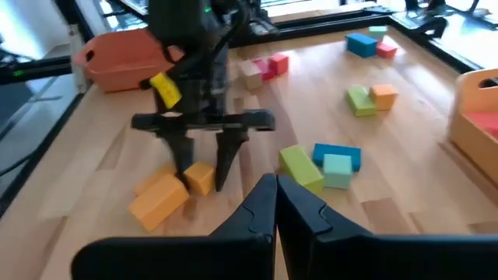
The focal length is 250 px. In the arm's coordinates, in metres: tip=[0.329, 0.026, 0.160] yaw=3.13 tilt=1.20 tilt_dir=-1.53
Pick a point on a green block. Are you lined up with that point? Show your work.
Green block: pixel (296, 163)
Going straight down, the gripper lands: below the image
Gap right in the image: about 0.023 m
Gap up in the image: about 0.133 m
Image right, in the arm's axes = (cos(yaw), sin(yaw)) = (cos(3.13), sin(3.13)) = (-1.000, 0.012)
Image up, in the arm's axes = (-sin(yaw), cos(yaw)) = (-0.012, -1.000)
Move = gap right * image right + gap up * image up = 0.023 * (-1.000, 0.012) + 0.133 * (-0.012, -1.000) = (-0.025, -0.133) m
New position = tip + move = (0.329, 0.026) + (-0.025, -0.133) = (0.304, -0.107) m
Distance to move = sqrt((-0.025)^2 + (-0.133)^2) = 0.135 m
Lined up (within 0.02 m)? 0.135 >= 0.02, so no
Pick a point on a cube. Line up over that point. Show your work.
Cube: pixel (338, 170)
Going straight down, the gripper lands: below the image
Gap right in the image: about 0.068 m
Gap up in the image: about 0.120 m
Image right, in the arm's axes = (cos(yaw), sin(yaw)) = (cos(3.13), sin(3.13)) = (-1.000, 0.012)
Image up, in the arm's axes = (-sin(yaw), cos(yaw)) = (-0.012, -1.000)
Move = gap right * image right + gap up * image up = 0.068 * (-1.000, 0.012) + 0.120 * (-0.012, -1.000) = (-0.069, -0.119) m
New position = tip + move = (0.329, 0.026) + (-0.069, -0.119) = (0.260, -0.093) m
Distance to move = sqrt((-0.069)^2 + (-0.119)^2) = 0.138 m
Already lined up (within 0.02 m)? 0.138 >= 0.02, so no
